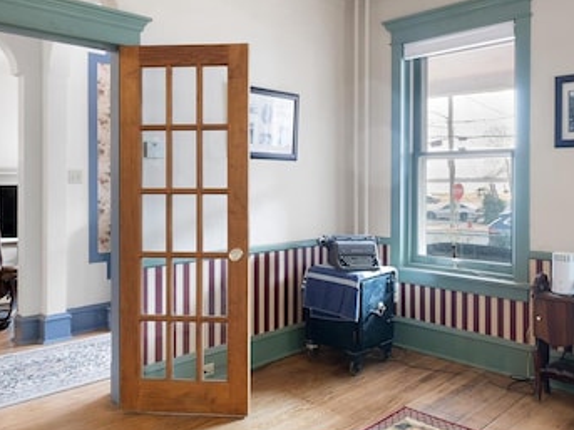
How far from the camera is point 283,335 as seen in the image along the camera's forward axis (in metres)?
4.15

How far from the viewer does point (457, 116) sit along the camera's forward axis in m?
3.88

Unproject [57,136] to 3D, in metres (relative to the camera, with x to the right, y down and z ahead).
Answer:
(-1.87, -0.67, 4.77)

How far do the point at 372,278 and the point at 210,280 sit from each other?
109 cm

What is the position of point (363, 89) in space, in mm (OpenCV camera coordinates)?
(644, -1035, 4301)

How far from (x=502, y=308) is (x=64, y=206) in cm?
365

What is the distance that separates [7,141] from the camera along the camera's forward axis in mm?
7691

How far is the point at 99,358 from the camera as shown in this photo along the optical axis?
4.34 meters

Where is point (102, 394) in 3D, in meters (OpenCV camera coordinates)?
(-1.12, 1.11, 3.64)

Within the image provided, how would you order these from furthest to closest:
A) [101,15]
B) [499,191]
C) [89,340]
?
1. [89,340]
2. [499,191]
3. [101,15]

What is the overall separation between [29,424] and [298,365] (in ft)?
5.42

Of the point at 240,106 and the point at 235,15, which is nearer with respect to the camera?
the point at 240,106

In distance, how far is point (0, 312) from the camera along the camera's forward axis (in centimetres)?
568

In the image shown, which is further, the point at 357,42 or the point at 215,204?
the point at 357,42

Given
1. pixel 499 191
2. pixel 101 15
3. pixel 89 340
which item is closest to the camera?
pixel 101 15

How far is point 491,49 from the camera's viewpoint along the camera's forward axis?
3.65 m

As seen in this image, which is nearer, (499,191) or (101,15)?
(101,15)

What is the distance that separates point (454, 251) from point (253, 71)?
200 centimetres

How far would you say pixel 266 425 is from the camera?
303cm

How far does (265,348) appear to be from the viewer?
4.04m

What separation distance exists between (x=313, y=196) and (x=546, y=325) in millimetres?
2010

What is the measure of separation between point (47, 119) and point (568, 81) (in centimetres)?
403

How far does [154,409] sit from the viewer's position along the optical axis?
10.7 feet
